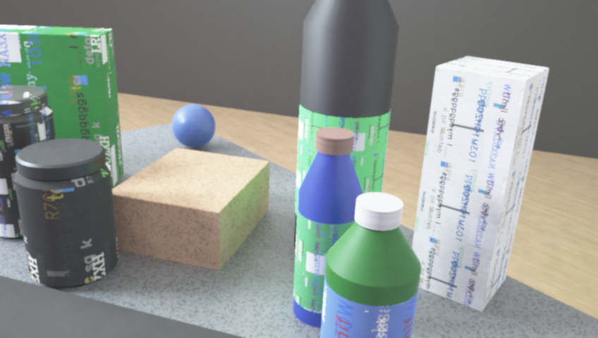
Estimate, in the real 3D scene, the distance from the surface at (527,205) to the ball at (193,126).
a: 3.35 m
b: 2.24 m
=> b: 2.24 m
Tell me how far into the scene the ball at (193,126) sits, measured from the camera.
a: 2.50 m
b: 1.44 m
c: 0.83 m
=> c: 0.83 m
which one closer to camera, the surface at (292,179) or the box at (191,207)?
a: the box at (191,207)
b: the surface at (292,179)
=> a: the box at (191,207)
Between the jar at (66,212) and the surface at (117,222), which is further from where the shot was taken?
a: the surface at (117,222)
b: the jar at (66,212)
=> a: the surface at (117,222)
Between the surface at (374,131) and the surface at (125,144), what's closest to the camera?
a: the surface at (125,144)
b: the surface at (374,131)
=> b: the surface at (374,131)
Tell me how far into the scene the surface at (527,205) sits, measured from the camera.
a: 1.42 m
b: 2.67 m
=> b: 2.67 m
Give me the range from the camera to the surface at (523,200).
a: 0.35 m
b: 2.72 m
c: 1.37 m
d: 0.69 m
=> b: 2.72 m
